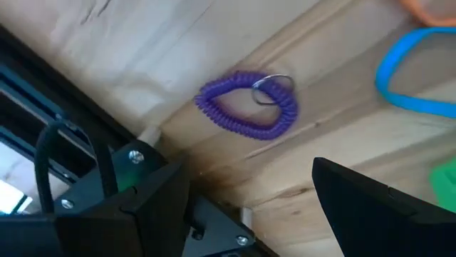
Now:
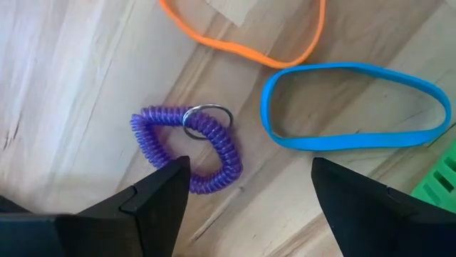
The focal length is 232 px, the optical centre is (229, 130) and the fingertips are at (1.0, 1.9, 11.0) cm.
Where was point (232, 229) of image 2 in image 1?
[287, 156]
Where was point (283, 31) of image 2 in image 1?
out of view
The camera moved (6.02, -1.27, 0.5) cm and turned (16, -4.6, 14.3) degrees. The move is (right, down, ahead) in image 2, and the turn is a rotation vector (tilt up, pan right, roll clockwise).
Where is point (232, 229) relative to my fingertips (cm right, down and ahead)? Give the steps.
In image 1: (287, 156)
Lens distortion: small
With the camera's turn undone = (287, 156) rotated by (-16, 4.6, -14.3) degrees = (325, 207)
Parallax in x = 325 - 232 = 93 px
Pixels from centre = 325 - 229 = 96 px
Depth = (focal length * move right - pixels from centre * move ahead) / parallax = (232 * 6.02 - 96 * 0.5) / 93 = (1396.64 - 48) / 93 = 1348.64 / 93 = 14.5 cm
Right of the camera = (x - centre x) * depth / focal length = (232 - 229) * 14.5 / 232 = 0.2 cm
Down from the camera = (y - centre y) * depth / focal length = (229 - 130) * 14.5 / 232 = 6.2 cm
From the fingertips = (right, down, depth) - fingertips = (0.2, 6.2, 14.5) - (1.0, 1.9, 11.0) = (-0.8, 4.3, 3.5) cm
Between the fingers? no
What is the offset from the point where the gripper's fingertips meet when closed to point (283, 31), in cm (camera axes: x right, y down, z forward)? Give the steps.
In image 1: out of view, so can't triangulate
Depth ~ 9.4 cm
Right of the camera = (x - centre x) * depth / focal length = (283 - 229) * 9.4 / 232 = 2.2 cm
Down from the camera = (y - centre y) * depth / focal length = (31 - 130) * 9.4 / 232 = -4.0 cm
From the fingertips = (right, down, depth) - fingertips = (2.2, -4.0, 9.4) - (1.0, 1.9, 11.0) = (1.2, -5.9, -1.6) cm
Between the fingers? no
